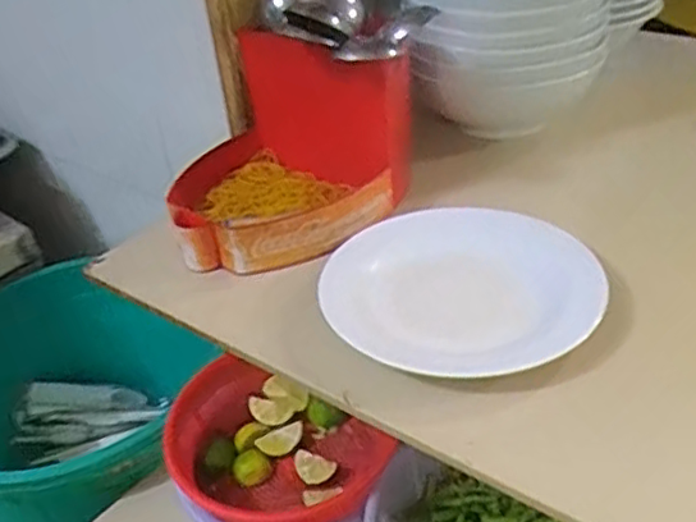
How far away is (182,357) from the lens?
1.01 metres

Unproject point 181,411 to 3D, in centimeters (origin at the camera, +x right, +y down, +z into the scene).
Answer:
(-14.5, 13.1, 65.0)

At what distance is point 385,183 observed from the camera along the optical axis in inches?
24.37

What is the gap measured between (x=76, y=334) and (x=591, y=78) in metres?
0.70

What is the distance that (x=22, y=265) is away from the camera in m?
0.92

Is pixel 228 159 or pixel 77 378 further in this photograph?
pixel 77 378

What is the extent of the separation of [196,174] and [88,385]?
44.6cm

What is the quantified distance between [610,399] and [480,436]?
0.08 m

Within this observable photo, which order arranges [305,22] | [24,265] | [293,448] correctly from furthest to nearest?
[24,265], [293,448], [305,22]

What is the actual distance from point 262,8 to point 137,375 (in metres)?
0.57

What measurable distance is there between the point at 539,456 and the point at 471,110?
0.38 metres

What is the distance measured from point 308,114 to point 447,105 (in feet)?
0.42

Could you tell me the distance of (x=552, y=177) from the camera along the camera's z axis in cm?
69.7

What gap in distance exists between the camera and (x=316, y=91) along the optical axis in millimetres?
657

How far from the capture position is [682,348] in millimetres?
488

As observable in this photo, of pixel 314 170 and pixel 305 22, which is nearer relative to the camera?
pixel 305 22

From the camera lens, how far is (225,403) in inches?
26.89

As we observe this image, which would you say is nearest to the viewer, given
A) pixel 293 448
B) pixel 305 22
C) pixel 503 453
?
pixel 503 453

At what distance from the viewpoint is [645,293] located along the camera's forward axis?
0.55 metres

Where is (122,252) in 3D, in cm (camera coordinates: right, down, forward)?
(-19.1, -0.7, 63.2)

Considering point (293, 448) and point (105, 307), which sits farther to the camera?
point (105, 307)

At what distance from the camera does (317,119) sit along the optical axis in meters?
0.68

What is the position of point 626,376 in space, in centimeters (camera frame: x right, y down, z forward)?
(17.0, 7.1, 45.7)
